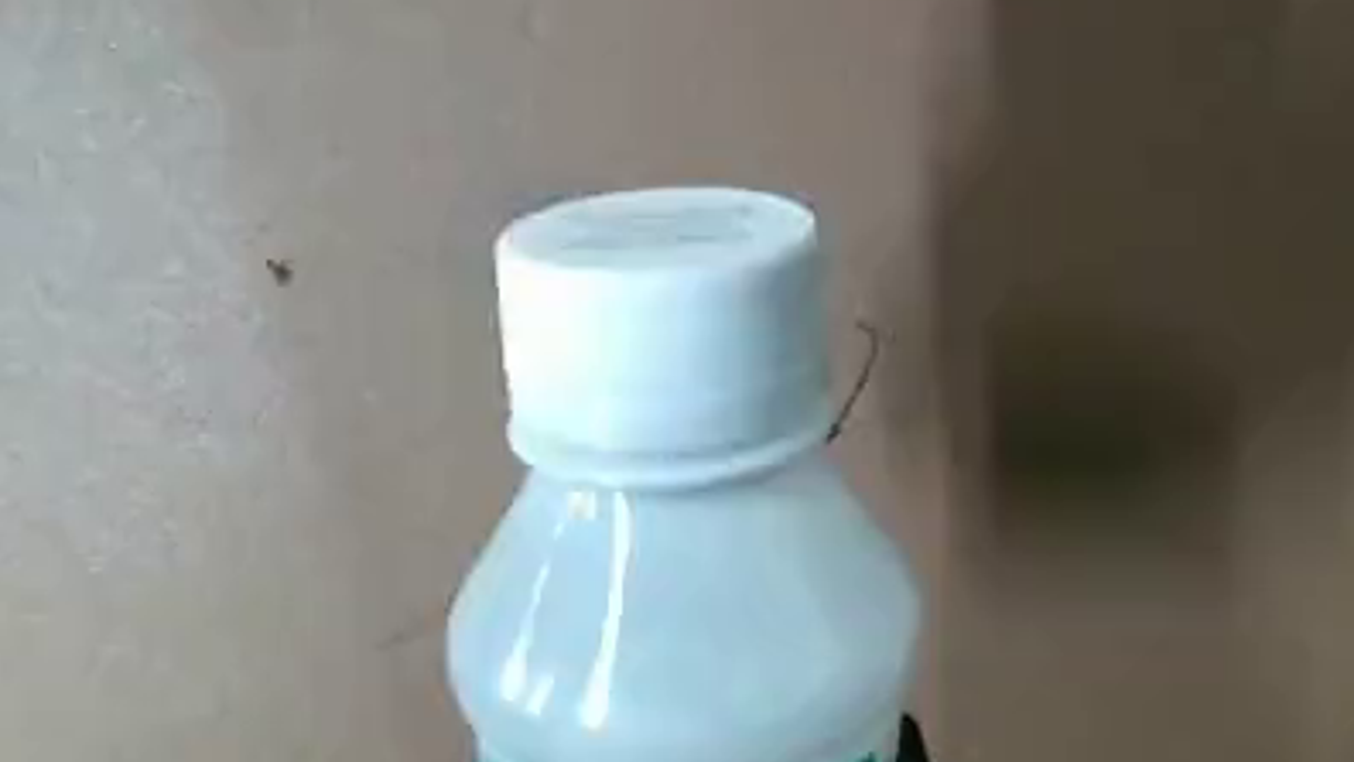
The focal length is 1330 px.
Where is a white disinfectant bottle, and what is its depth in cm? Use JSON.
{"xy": [685, 616], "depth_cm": 10.7}
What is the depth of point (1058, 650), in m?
0.207
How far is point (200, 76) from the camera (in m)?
0.180
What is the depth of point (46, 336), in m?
0.200
